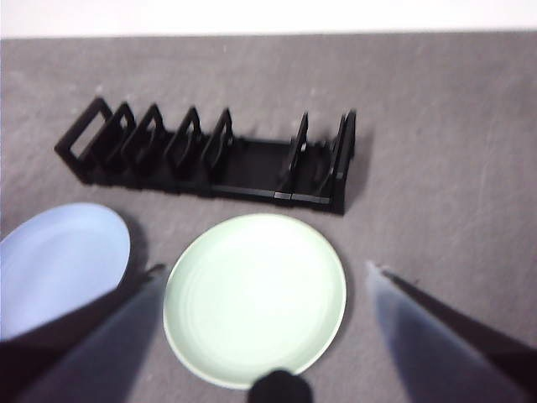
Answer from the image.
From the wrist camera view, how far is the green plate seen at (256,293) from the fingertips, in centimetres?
31.2cm away.
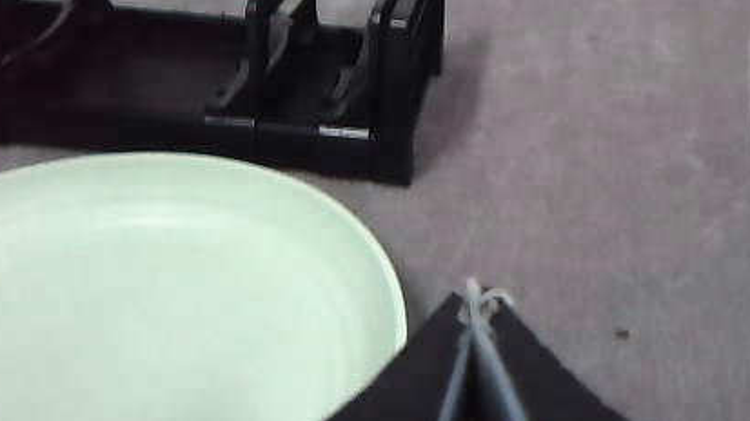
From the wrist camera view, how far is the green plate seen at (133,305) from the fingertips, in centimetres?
20.3cm away.
